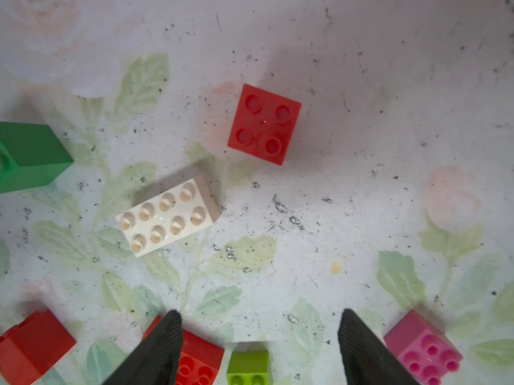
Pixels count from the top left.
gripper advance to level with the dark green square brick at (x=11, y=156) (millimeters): 72
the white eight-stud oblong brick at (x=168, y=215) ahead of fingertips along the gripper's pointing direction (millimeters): 68
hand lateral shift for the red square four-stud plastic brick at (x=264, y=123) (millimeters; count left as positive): -1
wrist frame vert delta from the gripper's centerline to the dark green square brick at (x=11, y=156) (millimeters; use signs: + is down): -41
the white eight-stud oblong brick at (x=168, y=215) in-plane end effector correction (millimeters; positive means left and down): [63, -3]
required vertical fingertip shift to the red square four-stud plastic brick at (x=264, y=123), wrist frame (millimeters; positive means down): -62
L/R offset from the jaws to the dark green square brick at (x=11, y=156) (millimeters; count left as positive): 155
